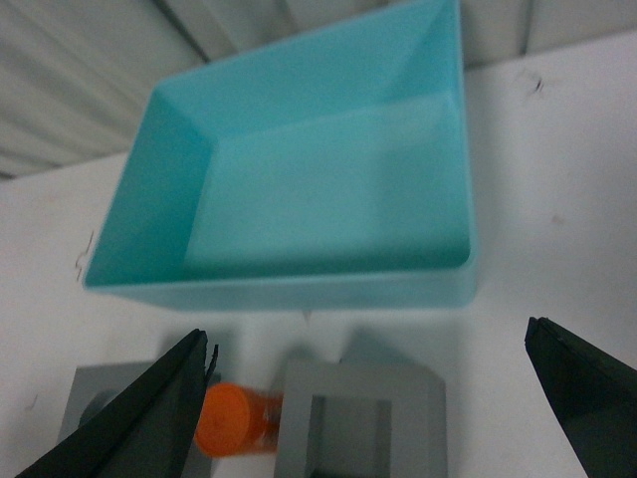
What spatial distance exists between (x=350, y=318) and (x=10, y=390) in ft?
1.426

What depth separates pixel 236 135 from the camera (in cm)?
48.5

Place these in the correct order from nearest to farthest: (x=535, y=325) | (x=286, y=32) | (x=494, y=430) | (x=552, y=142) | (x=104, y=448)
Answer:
(x=104, y=448), (x=535, y=325), (x=494, y=430), (x=552, y=142), (x=286, y=32)

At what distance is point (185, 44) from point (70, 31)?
105 millimetres

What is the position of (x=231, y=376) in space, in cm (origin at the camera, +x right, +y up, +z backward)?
(-8.0, -12.1, -35.9)

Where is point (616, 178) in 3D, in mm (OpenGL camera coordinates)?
(227, 50, -300)

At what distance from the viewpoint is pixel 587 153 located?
31.5 centimetres

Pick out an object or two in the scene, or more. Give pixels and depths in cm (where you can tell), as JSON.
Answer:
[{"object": "orange cylinder", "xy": [234, 423], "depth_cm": 25.2}, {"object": "blue box", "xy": [279, 292]}, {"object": "square-recess cube", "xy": [357, 419]}]

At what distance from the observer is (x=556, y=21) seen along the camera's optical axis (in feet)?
1.116

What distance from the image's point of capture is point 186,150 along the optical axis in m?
0.462

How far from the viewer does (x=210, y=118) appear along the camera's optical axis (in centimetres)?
46.2

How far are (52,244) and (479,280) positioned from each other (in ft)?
1.842

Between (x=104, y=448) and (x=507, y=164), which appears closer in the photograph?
(x=104, y=448)

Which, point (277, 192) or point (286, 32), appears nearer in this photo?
point (286, 32)

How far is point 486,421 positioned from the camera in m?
0.269

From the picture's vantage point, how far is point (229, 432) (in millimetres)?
251

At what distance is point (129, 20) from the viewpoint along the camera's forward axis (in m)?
0.363

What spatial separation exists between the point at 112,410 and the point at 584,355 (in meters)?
0.093
